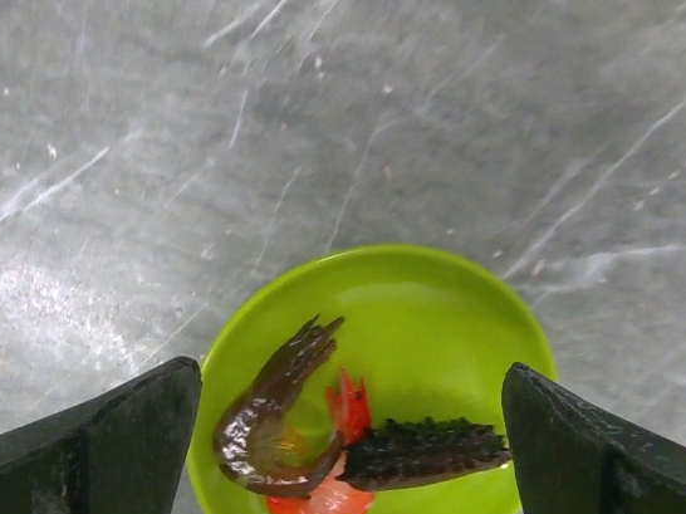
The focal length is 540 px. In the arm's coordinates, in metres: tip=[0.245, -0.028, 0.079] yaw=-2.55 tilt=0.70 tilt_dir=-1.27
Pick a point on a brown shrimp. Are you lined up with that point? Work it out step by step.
Brown shrimp: at (248, 430)
Where the gripper would land if lowered straight down: (317, 316)
Error right in the image ≈ -0.028 m
Error up in the image ≈ -0.042 m
Image right, in the arm's axes = (cos(yaw), sin(yaw)) = (cos(-2.55), sin(-2.55)) = (-0.830, -0.558)
Image up, in the arm's axes = (-sin(yaw), cos(yaw)) = (0.558, -0.830)
Move = error right × image right + error up × image up = -0.028 × (-0.830, -0.558) + (-0.042) × (0.558, -0.830) = (0.000, 0.050) m
Target = tip + move = (0.245, -0.028) + (0.000, 0.050) = (0.245, 0.022) m
Distance to move = √(0.000² + 0.050²) = 0.050 m
Lined up (within 0.02 m)? 0.050 ≥ 0.02, so no
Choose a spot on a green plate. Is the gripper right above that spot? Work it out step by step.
Green plate: at (440, 327)
Where the gripper would land if lowered straight down: (317, 316)
Error right in the image ≈ 0.050 m
Error up in the image ≈ -0.007 m
Image right, in the arm's axes = (cos(yaw), sin(yaw)) = (cos(-2.55), sin(-2.55)) = (-0.830, -0.558)
Image up, in the arm's axes = (-sin(yaw), cos(yaw)) = (0.558, -0.830)
Move = error right × image right + error up × image up = 0.050 × (-0.830, -0.558) + (-0.007) × (0.558, -0.830) = (-0.045, -0.022) m
Target = tip + move = (0.245, -0.028) + (-0.045, -0.022) = (0.200, -0.050) m
Distance to move = √((-0.045)² + (-0.022)²) = 0.050 m
Lined up (within 0.02 m)? 0.050 ≥ 0.02, so no
